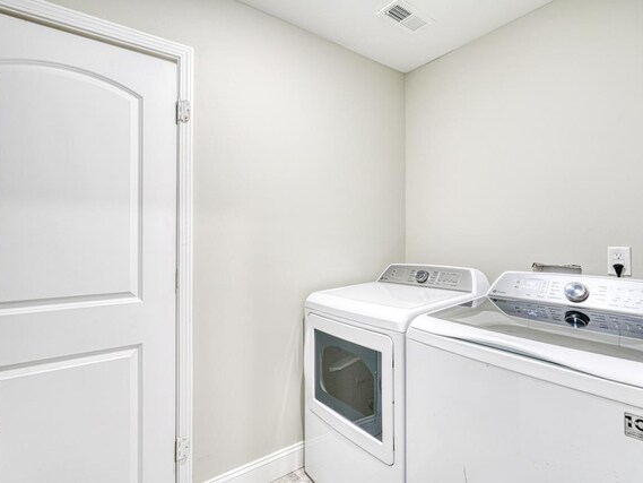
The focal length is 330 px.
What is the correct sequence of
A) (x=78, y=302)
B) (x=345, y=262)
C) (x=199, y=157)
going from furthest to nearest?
(x=345, y=262) → (x=199, y=157) → (x=78, y=302)

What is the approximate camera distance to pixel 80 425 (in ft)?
4.29

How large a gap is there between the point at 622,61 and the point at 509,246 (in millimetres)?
975

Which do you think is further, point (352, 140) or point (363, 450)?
point (352, 140)

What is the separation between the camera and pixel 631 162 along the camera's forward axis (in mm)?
1519

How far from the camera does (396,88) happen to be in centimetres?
246

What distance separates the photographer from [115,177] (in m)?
1.38

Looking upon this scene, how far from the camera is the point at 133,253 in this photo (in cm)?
143

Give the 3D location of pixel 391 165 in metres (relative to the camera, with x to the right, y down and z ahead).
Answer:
(0.50, -0.55, 2.42)

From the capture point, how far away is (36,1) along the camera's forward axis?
3.95ft

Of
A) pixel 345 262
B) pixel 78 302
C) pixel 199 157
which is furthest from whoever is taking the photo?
pixel 345 262

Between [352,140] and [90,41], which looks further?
[352,140]

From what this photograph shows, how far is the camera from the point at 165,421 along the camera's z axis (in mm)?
1494

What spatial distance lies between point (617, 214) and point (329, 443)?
1.75 meters

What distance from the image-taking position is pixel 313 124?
6.58 feet

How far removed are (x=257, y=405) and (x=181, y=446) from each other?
1.30ft

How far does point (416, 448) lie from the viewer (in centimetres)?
128

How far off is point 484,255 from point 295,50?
165 centimetres

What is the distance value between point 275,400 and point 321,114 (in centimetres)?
168

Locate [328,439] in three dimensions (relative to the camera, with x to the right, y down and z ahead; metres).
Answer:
(0.03, 1.00, 1.69)

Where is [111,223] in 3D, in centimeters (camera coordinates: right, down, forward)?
(-87, -8, 137)

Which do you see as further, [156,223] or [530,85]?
[530,85]

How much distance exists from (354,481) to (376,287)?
37.7 inches
